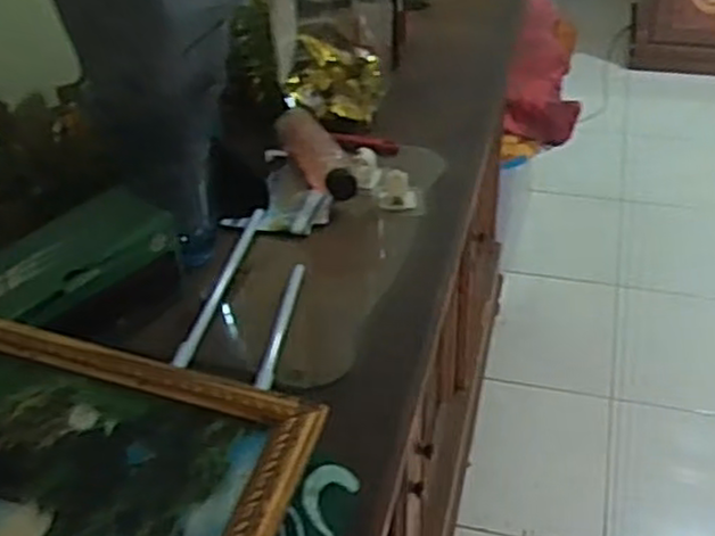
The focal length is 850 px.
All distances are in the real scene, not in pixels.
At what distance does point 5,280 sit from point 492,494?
121.2 cm

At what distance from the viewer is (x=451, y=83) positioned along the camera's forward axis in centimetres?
113.7

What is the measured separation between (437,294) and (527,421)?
3.461 ft

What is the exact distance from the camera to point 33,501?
0.537 m

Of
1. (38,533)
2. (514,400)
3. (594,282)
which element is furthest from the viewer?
(594,282)

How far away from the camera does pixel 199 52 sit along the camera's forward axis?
69.1 centimetres

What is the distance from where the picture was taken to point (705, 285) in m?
2.173

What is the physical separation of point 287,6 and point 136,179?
34.0cm

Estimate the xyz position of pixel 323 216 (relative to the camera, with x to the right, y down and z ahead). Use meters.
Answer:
(-0.036, -0.054, 0.901)

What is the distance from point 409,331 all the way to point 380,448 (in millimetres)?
143

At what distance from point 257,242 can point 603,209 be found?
176.5 cm

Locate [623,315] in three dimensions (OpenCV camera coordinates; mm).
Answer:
(653, 117, 2085)

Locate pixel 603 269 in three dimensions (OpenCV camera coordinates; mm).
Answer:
(642, 3, 2211)

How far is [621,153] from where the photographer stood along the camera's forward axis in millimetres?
2692

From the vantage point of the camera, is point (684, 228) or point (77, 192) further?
point (684, 228)

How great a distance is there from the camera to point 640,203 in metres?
2.450

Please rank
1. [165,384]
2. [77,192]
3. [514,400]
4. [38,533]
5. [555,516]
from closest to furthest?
[38,533], [165,384], [77,192], [555,516], [514,400]

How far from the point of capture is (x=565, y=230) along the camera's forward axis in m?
2.326

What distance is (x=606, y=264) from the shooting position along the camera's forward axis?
2226 millimetres

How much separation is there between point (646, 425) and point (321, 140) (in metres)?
1.239

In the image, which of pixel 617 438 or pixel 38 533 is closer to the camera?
pixel 38 533

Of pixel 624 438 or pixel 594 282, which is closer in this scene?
pixel 624 438

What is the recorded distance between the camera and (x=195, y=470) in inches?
22.20
